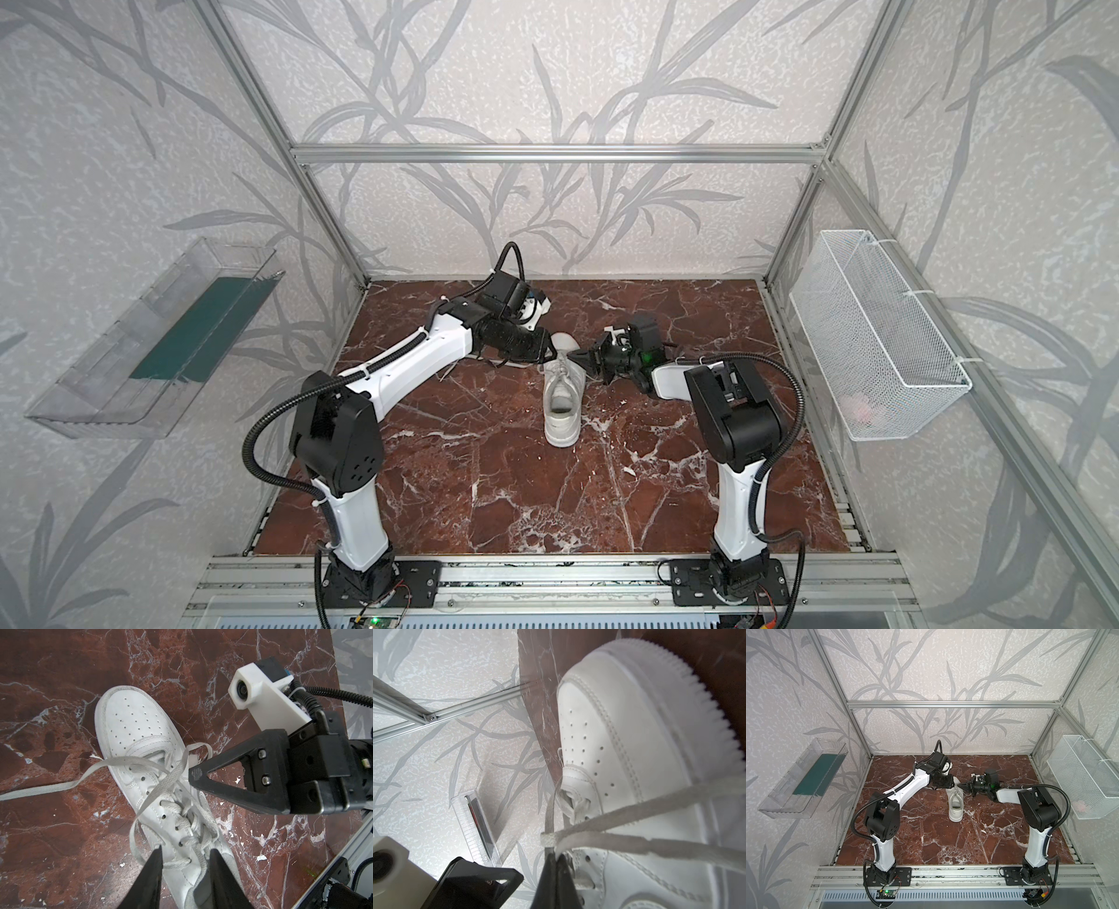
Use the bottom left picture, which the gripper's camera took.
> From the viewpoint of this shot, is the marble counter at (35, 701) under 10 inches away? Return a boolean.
True
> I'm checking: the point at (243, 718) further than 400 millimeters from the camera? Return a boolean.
False
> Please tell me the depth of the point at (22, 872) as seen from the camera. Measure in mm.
Roughly 170 millimeters.
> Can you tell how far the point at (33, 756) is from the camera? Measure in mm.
172 millimeters.
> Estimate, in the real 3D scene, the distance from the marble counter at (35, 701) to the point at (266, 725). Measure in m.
I get 0.254 meters.
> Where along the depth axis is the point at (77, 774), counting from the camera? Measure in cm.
I'd say 18.8 centimeters.
